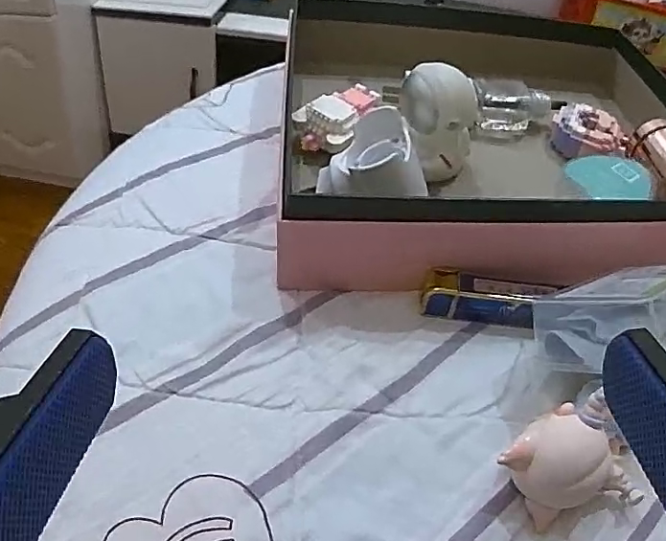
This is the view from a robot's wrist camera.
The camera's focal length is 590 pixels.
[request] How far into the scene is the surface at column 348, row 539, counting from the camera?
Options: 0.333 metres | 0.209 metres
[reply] 0.209 metres
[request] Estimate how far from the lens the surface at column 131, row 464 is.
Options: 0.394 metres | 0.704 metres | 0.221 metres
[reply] 0.221 metres
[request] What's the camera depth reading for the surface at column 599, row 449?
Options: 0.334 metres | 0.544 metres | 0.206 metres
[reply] 0.206 metres
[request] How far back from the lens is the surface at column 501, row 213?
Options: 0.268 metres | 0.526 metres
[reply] 0.268 metres
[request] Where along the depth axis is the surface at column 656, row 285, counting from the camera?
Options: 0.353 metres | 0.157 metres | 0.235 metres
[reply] 0.235 metres
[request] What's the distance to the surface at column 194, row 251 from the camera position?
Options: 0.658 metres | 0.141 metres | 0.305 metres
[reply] 0.305 metres
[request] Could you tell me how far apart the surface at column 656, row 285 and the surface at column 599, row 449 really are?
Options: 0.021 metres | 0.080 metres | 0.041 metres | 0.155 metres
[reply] 0.080 metres
